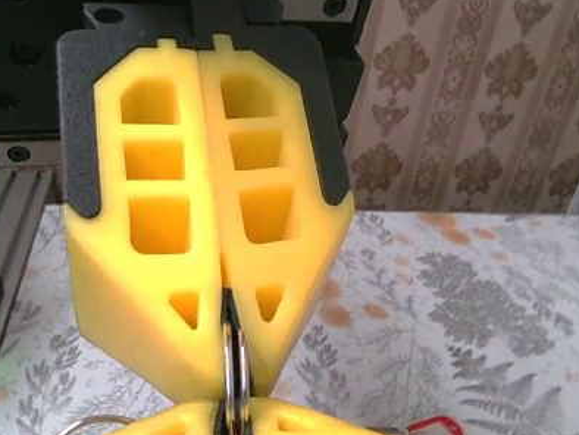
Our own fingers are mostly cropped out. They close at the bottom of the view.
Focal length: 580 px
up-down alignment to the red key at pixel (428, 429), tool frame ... Down: 24 cm.
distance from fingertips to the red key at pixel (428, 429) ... 36 cm.
